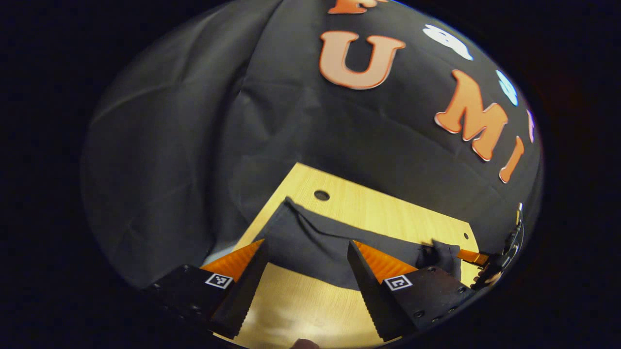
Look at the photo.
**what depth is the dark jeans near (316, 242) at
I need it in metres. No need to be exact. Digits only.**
0.35

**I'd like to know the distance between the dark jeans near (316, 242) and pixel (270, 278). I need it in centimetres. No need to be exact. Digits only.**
15

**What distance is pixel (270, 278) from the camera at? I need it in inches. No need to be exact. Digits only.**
10

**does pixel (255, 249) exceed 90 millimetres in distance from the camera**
yes

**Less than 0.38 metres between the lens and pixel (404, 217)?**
no

